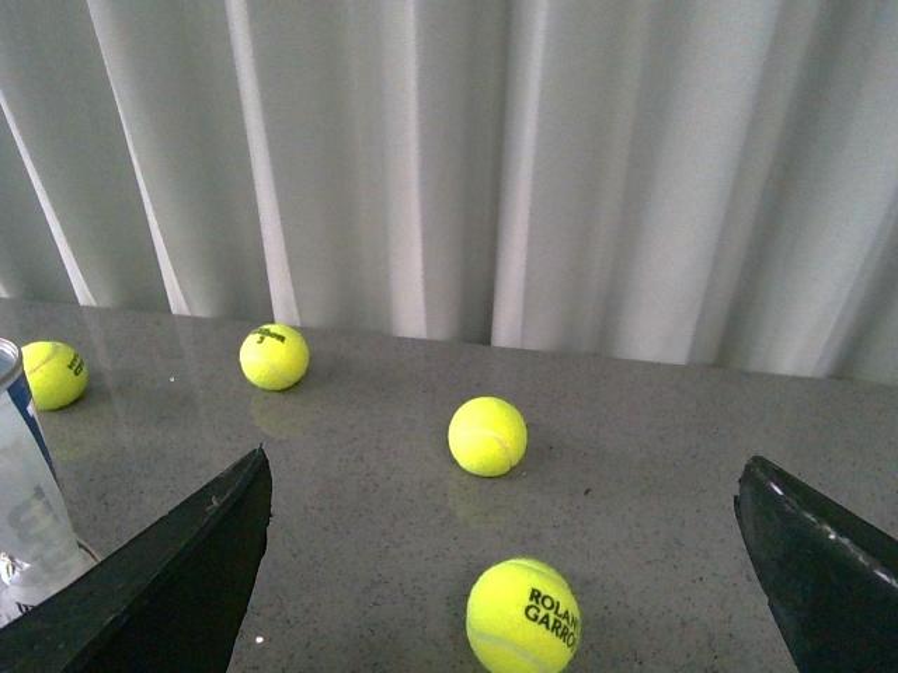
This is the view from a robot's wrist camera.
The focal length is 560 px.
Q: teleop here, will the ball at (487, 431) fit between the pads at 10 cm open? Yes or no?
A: yes
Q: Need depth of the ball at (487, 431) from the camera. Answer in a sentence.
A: The ball at (487, 431) appears at a camera distance of 0.454 m.
